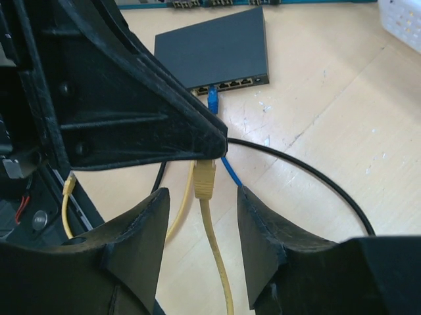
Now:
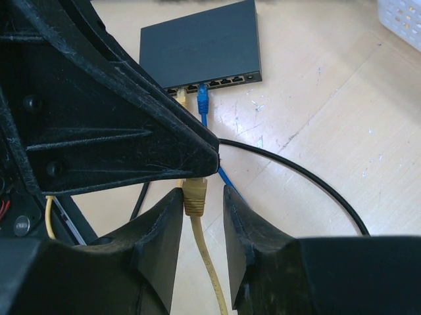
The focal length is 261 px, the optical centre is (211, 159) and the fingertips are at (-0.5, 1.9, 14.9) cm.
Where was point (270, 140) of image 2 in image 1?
[276, 139]
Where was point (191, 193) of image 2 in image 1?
[200, 176]
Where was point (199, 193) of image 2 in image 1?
[208, 176]
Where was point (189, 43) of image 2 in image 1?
[200, 48]
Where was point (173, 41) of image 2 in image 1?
[186, 47]
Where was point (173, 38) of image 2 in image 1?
[186, 44]
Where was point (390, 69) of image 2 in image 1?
[392, 72]
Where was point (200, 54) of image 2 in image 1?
[211, 58]
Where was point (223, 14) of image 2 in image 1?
[233, 21]
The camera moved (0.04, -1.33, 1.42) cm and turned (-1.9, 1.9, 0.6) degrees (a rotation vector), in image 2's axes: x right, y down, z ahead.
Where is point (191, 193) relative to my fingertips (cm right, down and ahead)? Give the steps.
In image 1: (200, 176)
Lens distortion: small
Corrected for the turn = (200, 176) rotated by (1.9, -1.9, -0.6) degrees = (191, 168)
Parallax in y = 168 − 193 = -25 px
Pixels from centre = 168 − 159 = 9 px
Depth = (focal length × move down − pixels from centre × move ahead) ÷ parallax = (261 × (-1.33) − 9 × 1.42) ÷ (-25) = (-347.13 − 12.78) ÷ (-25) = -359.91 ÷ (-25) = 14.4 cm
Right of the camera = (x − centre x) × depth ÷ focal length = (191 − 211) × 14.4 ÷ 261 = -1.1 cm
Down from the camera = (y − centre y) × depth ÷ focal length = (193 − 159) × 14.4 ÷ 261 = 1.9 cm
From the fingertips = (right, down, depth) − fingertips = (-1.1, 1.9, 14.4) − (-0.5, 1.9, 14.9) = (-0.6, 0.0, -0.5) cm
Between the fingers? yes
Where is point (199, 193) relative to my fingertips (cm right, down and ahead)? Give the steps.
In image 1: (208, 176)
Lens distortion: small
Corrected for the turn = (208, 176) rotated by (1.9, -1.9, -0.6) degrees = (199, 167)
Parallax in y = 167 − 193 = -26 px
Pixels from centre = 167 − 159 = 8 px
Depth = (focal length × move down − pixels from centre × move ahead) ÷ parallax = (261 × (-1.33) − 8 × 1.42) ÷ (-26) = (-347.13 − 11.36) ÷ (-26) = -358.49 ÷ (-26) = 13.8 cm
Right of the camera = (x − centre x) × depth ÷ focal length = (199 − 211) × 13.8 ÷ 261 = -0.6 cm
Down from the camera = (y − centre y) × depth ÷ focal length = (193 − 159) × 13.8 ÷ 261 = 1.8 cm
From the fingertips = (right, down, depth) − fingertips = (-0.6, 1.8, 13.8) − (-0.5, 1.9, 14.9) = (-0.1, -0.1, -1.1) cm
Between the fingers? yes
